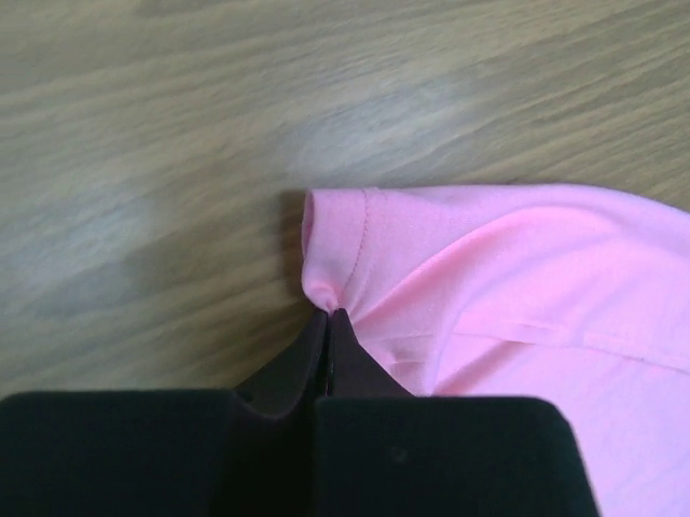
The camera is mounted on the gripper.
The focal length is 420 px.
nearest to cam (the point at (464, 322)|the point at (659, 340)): the point at (464, 322)
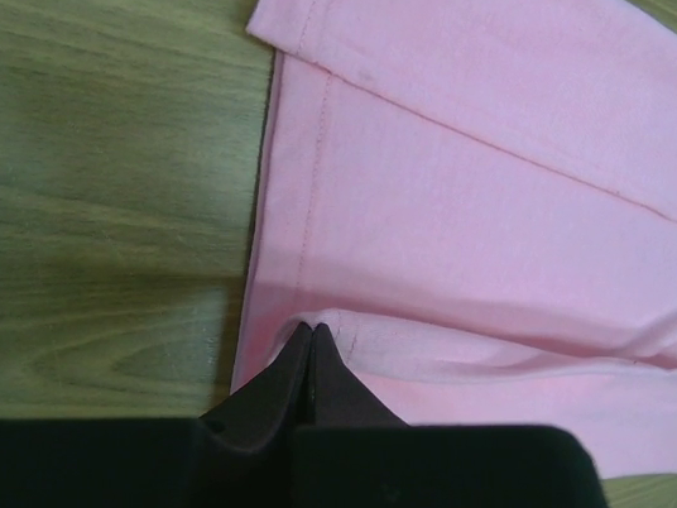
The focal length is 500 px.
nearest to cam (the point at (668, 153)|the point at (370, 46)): the point at (370, 46)
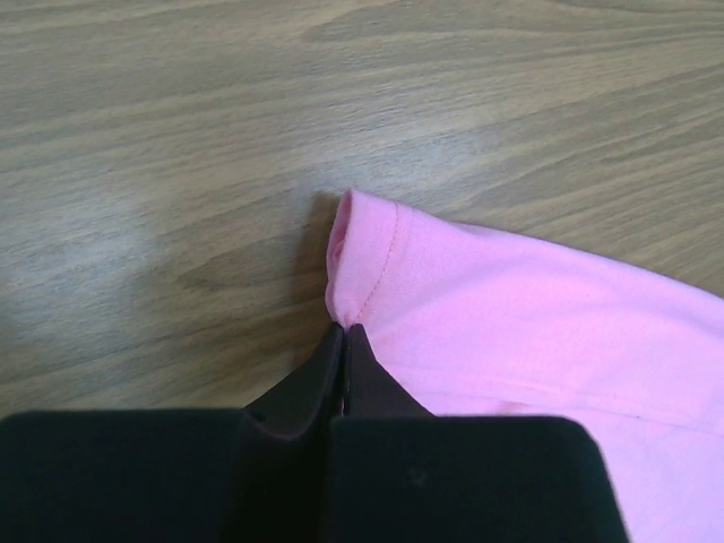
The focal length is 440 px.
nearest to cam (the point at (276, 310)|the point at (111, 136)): the point at (111, 136)
